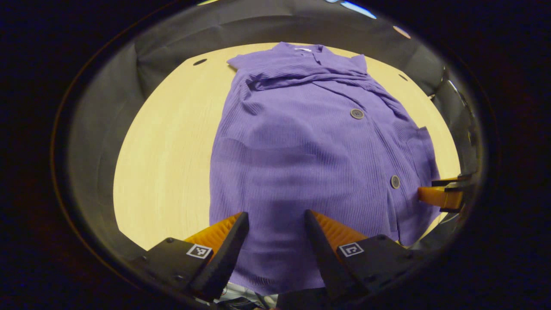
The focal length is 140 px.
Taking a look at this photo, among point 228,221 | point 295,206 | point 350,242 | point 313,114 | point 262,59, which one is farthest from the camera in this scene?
point 262,59

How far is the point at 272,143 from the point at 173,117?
220 millimetres

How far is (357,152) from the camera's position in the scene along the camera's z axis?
157mm

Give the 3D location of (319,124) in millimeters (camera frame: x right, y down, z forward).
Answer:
(59, -49, 174)

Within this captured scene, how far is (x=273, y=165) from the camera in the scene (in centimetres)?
15.3

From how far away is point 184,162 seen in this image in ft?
0.559

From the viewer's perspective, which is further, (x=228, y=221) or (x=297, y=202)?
(x=297, y=202)

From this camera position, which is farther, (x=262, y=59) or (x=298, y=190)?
(x=262, y=59)

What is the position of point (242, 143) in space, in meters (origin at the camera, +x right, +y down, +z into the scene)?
(-0.041, -0.018, 0.163)

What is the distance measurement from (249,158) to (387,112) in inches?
10.60

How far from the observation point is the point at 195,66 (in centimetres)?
31.9

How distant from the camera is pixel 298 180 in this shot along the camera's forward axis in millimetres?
146

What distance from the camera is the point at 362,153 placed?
15.6 cm

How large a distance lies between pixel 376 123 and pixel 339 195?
151 mm

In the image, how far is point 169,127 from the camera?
0.657 feet

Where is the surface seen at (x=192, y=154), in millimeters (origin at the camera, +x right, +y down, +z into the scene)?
(-123, -3, 175)

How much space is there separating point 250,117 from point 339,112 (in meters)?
0.135

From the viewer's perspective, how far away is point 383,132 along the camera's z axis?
6.57 inches

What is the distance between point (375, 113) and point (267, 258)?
0.297 meters

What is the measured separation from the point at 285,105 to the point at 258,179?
0.125 meters

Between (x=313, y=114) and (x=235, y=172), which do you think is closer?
(x=235, y=172)

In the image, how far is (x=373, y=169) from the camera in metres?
0.146

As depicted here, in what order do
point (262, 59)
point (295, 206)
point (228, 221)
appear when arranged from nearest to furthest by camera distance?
point (228, 221), point (295, 206), point (262, 59)
